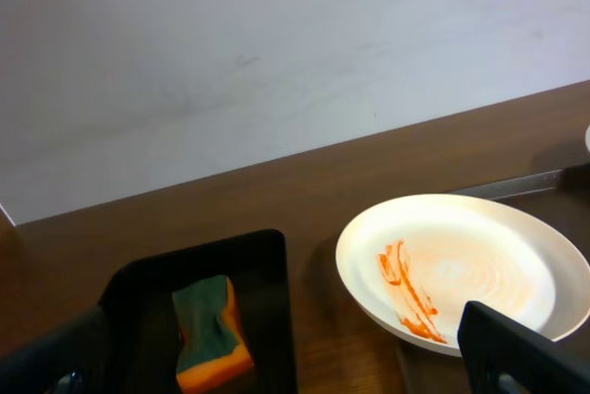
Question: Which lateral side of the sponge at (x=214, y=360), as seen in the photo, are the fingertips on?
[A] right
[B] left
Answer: [A]

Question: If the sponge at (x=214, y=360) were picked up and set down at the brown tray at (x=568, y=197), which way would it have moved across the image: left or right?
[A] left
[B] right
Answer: [B]

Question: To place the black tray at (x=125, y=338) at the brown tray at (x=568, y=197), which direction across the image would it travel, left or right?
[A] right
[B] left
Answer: [A]

